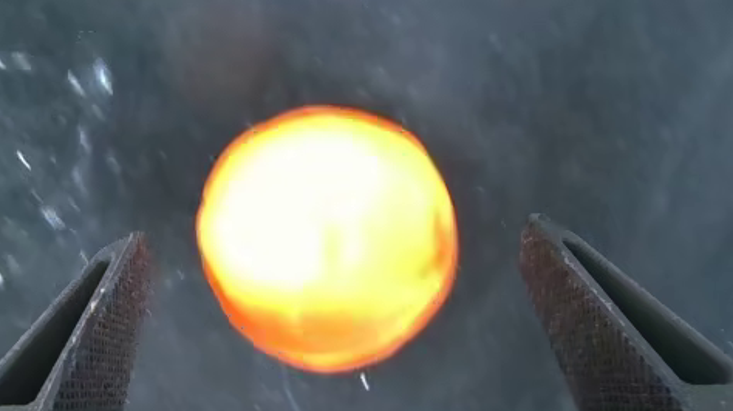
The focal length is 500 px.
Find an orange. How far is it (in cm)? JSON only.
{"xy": [327, 237], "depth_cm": 11.0}
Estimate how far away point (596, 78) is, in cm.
17.4
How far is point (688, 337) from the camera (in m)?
0.082
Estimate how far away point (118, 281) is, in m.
0.101
